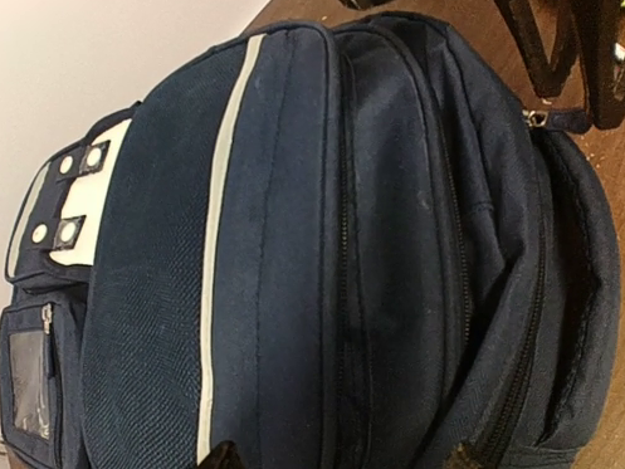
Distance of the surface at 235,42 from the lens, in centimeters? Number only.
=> 20.7
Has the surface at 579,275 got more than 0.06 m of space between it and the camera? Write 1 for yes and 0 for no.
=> 1
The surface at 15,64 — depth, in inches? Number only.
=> 16.3
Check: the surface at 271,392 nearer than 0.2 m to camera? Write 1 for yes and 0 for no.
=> 1
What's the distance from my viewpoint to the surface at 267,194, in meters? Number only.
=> 0.156
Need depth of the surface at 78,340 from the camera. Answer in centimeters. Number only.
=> 21.2
